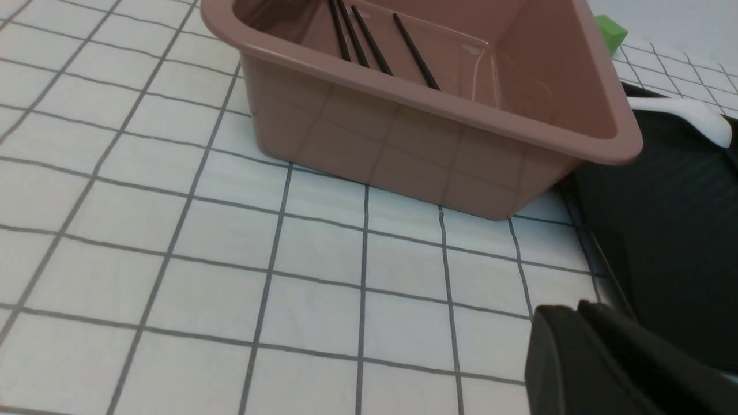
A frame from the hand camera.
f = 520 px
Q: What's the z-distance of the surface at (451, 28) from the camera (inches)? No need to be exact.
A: 19
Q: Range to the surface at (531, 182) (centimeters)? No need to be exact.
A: 29
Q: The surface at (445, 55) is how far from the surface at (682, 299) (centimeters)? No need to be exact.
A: 27
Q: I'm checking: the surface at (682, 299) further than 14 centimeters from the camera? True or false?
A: True.
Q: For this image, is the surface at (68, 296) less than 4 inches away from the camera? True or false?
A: False.
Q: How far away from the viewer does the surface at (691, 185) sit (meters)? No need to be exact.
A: 0.42
